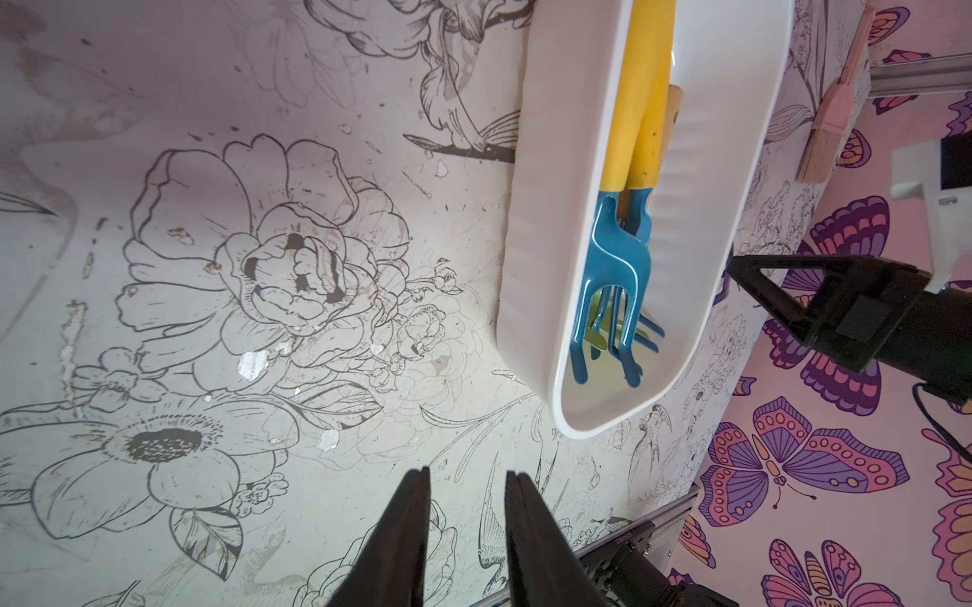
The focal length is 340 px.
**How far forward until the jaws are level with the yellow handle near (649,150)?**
I'd say 15.8 cm.

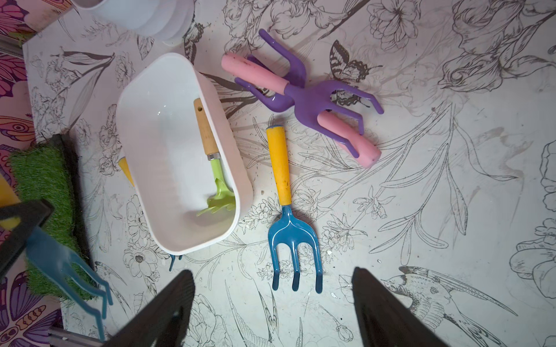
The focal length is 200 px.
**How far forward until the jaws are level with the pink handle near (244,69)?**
I'd say 22.2 cm.

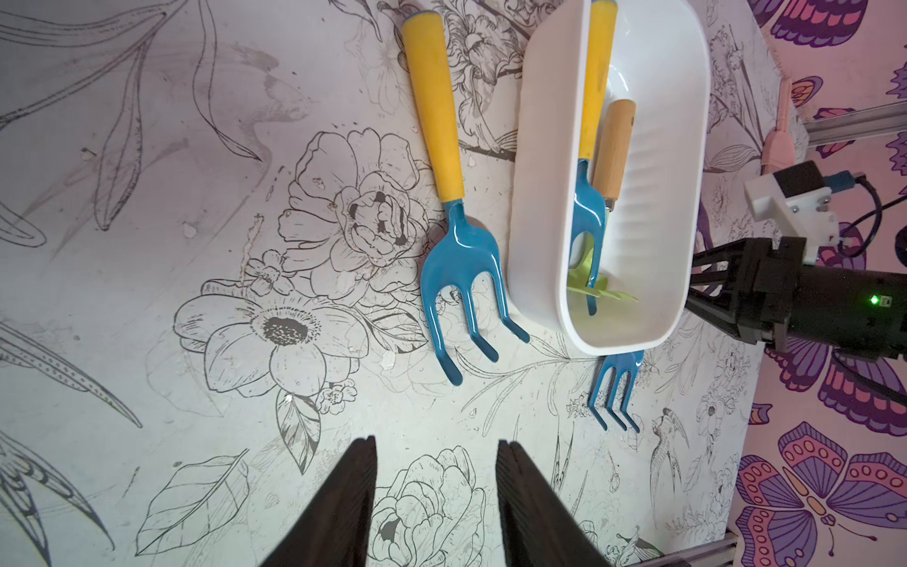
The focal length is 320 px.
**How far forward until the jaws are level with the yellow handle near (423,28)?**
I'd say 16.3 cm.

